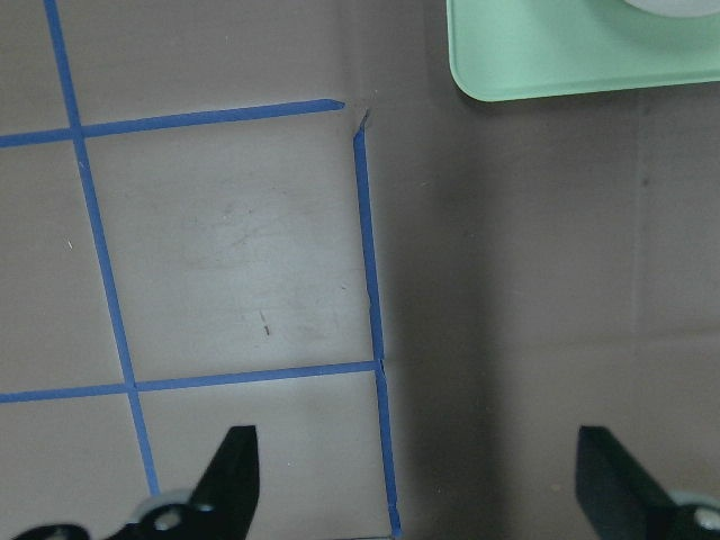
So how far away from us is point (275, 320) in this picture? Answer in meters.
Depth: 0.476 meters.

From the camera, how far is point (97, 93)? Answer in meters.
Approximately 0.435 meters.

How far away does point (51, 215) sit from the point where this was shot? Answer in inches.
Somewhere near 17.9 inches.

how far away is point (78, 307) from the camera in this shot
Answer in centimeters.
About 47.3 centimeters from the camera.

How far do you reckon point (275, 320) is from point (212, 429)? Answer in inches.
They're about 5.0 inches apart.

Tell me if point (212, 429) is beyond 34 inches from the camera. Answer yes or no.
No

